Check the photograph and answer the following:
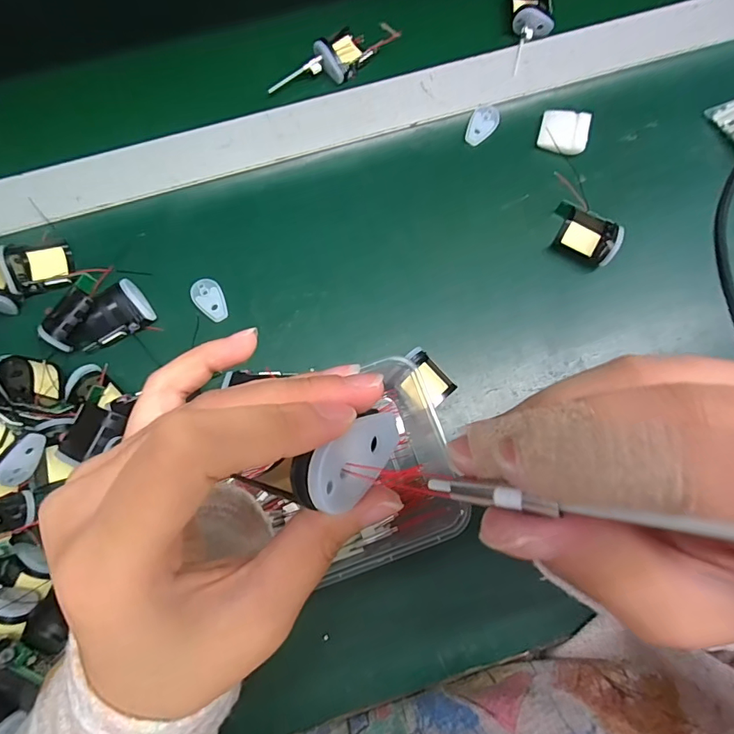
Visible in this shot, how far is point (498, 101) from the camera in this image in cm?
37.1

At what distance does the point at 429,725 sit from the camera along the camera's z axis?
0.830ft

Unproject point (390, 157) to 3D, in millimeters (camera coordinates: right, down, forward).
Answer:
(19, -169, 362)

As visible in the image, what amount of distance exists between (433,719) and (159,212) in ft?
1.30

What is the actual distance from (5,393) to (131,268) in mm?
121

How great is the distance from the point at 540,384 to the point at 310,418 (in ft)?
0.86

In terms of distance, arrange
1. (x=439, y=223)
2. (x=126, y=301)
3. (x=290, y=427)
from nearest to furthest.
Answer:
(x=290, y=427) < (x=126, y=301) < (x=439, y=223)

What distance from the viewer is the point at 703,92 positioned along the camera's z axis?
0.37 metres

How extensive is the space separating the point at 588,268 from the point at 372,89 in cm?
23.1

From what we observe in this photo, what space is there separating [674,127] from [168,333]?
17.45 inches

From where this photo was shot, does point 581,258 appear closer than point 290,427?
No

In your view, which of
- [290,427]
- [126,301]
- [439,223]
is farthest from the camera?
[439,223]

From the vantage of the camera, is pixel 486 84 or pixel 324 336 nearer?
pixel 324 336

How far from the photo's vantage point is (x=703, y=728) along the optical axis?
21.3 centimetres

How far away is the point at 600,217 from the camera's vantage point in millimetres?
341

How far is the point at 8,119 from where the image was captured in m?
0.39

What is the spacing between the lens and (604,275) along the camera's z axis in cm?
33.9

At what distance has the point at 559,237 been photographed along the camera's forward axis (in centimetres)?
34.9

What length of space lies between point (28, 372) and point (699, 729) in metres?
0.44

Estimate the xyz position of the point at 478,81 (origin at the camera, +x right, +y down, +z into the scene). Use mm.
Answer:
(93, -238, 373)

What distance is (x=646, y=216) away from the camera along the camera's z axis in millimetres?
348

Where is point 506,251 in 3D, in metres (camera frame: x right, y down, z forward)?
(0.109, -0.090, 0.349)
